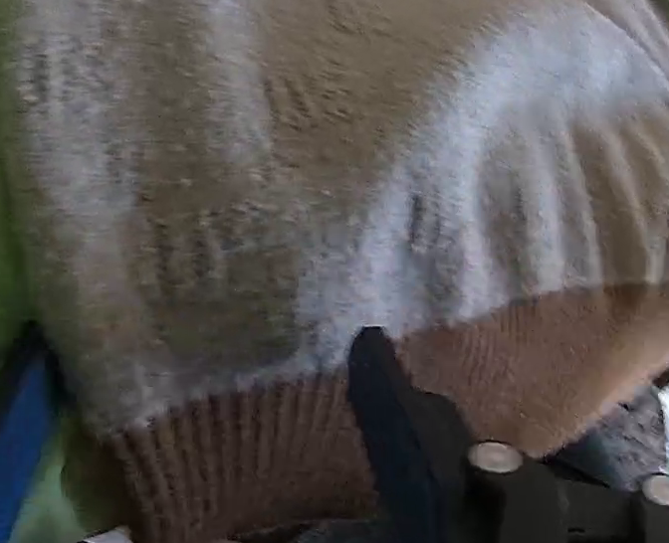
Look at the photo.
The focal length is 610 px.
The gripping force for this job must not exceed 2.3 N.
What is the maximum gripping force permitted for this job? 2.3 N
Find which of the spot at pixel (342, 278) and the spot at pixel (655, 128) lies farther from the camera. Between the spot at pixel (655, 128) and the spot at pixel (342, 278), the one that lies farther from the camera is the spot at pixel (655, 128).
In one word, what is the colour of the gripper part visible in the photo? Black
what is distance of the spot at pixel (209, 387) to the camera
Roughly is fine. The distance between the lens and the spot at pixel (209, 387) is 119 millimeters.
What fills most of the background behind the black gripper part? Tan and brown knitted fabric
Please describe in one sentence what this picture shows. A close view shows a tan knitted garment with pale, whitish areas and a ribbed brown band along its lower edge, with a black gripper part in front of it.
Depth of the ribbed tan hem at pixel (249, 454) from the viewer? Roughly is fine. From the lens, the ribbed tan hem at pixel (249, 454) is about 125 millimeters away.
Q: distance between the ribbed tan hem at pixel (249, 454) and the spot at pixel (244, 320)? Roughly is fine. In the real scene, the ribbed tan hem at pixel (249, 454) and the spot at pixel (244, 320) are separated by 29 millimeters, point to point.
